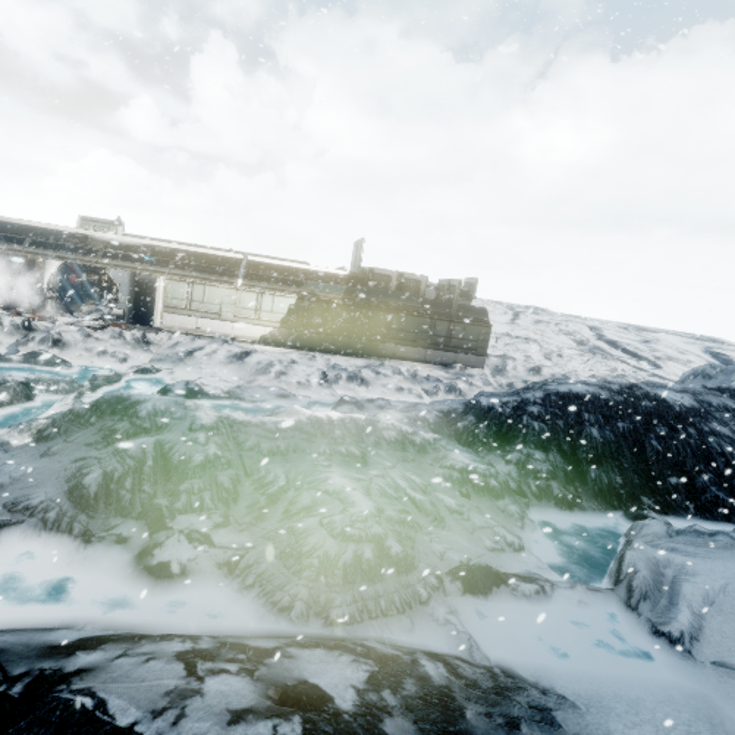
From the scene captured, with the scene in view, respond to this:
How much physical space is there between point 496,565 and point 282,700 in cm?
589

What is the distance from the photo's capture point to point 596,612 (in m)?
8.28

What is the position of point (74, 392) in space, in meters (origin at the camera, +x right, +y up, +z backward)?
(-9.42, -0.80, -14.34)

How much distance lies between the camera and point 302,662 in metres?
4.79

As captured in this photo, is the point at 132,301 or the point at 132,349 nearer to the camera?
the point at 132,349

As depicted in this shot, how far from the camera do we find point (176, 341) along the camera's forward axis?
75.1 ft

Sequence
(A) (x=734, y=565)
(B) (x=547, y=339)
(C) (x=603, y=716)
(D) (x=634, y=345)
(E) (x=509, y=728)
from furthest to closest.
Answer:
1. (D) (x=634, y=345)
2. (B) (x=547, y=339)
3. (A) (x=734, y=565)
4. (C) (x=603, y=716)
5. (E) (x=509, y=728)

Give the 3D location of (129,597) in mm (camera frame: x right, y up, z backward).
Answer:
(-3395, -3279, -6450)

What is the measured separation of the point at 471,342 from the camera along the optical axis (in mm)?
27309

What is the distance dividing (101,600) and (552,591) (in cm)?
723

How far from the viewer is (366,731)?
13.4 ft

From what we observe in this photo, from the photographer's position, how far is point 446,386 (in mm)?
22967

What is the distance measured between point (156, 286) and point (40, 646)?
70.8ft

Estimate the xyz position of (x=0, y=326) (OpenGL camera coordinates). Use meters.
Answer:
(-15.63, 1.75, -18.79)

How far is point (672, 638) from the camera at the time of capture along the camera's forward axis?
754 cm

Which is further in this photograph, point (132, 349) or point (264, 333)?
point (264, 333)

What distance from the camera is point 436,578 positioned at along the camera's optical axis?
782 cm

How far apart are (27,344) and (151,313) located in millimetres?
6335

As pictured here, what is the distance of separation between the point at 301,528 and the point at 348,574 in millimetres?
1147

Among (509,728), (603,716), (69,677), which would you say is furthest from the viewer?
(603,716)

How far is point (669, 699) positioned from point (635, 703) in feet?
2.01

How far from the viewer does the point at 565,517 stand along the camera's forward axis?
1190 centimetres

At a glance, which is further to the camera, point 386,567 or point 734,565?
point 734,565
